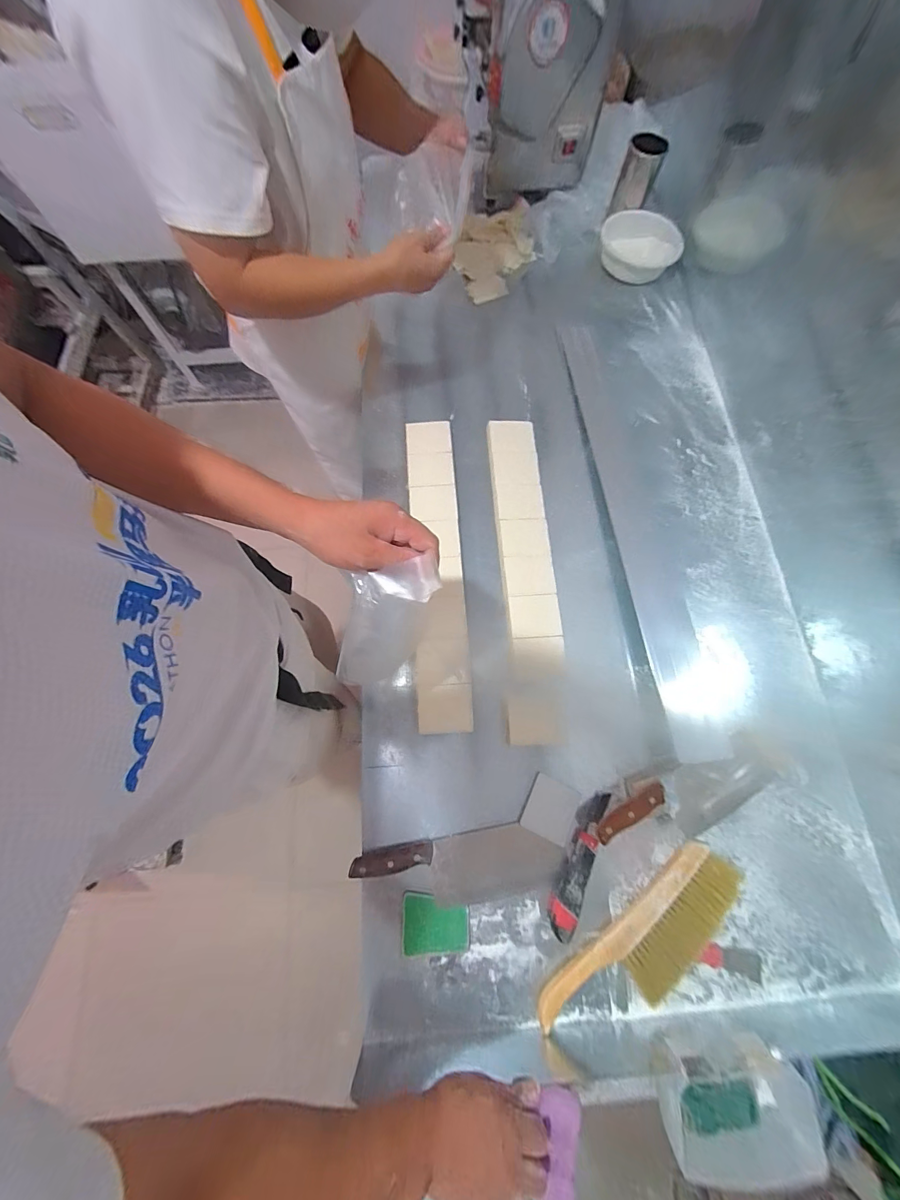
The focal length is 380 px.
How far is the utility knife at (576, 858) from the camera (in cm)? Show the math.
Edges: (598, 792), (557, 940)
Physical size parallel to the image plane ≈ 23.2 cm
Size in pixels = sqrt((598 - 557)^2 + (940 - 792)^2) = 154 px
Distance from the camera = focal length * physical size / size in pixels = 380 * 23.2 / 154 = 57.2 cm
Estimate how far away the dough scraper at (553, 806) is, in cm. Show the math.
Edges: (562, 782), (539, 837)
Physical size parallel to the image plane ≈ 9.3 cm
Size in pixels = sqrt((562 - 539)^2 + (837 - 782)^2) = 60 px
Distance from the camera = focal length * physical size / size in pixels = 380 * 9.3 / 60 = 58.9 cm
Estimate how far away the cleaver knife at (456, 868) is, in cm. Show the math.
Edges: (351, 879), (554, 843)
Physical size parallel to the image plane ≈ 30.5 cm
Size in pixels = sqrt((554 - 351)^2 + (879 - 843)^2) = 206 px
Distance from the camera = focal length * physical size / size in pixels = 380 * 30.5 / 206 = 56.3 cm
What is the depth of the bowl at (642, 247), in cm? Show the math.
Edges: (599, 246), (684, 246)
Physical size parallel to the image plane ≈ 20.7 cm
Size in pixels = 684 - 599 = 85 px
Distance from the camera = focal length * physical size / size in pixels = 380 * 20.7 / 85 = 92.5 cm
